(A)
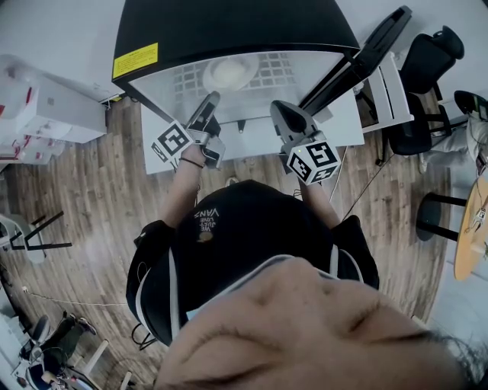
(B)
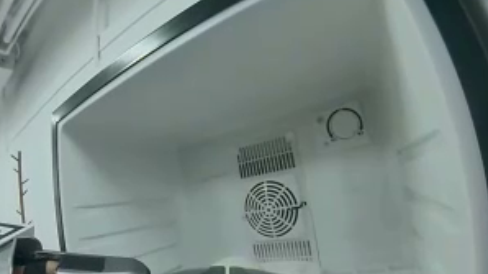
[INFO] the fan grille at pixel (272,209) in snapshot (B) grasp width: 3 inches
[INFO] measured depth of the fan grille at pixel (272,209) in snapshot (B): 13 inches
